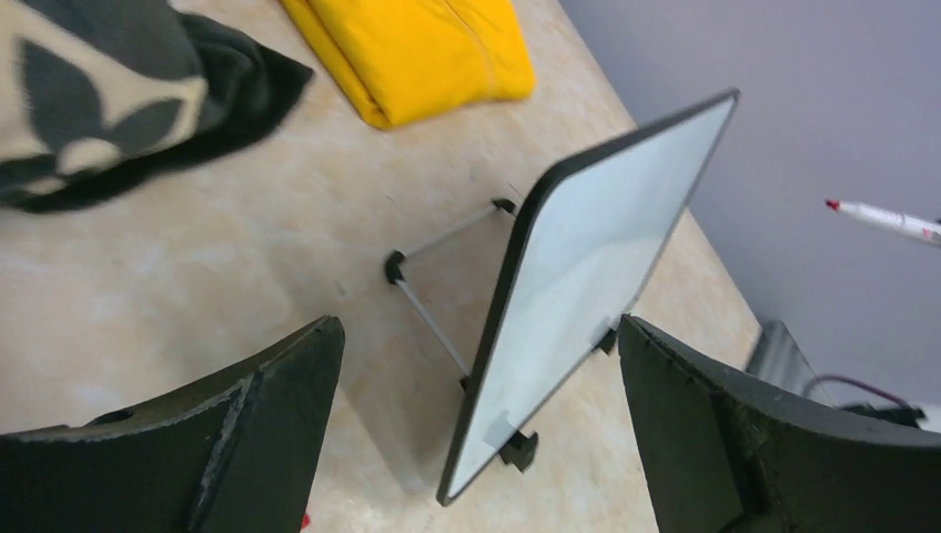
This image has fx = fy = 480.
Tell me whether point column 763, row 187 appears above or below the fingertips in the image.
Above.
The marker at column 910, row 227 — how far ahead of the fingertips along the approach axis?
3.0 in.
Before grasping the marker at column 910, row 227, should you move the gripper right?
Yep.
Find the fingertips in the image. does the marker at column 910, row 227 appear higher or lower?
Higher.
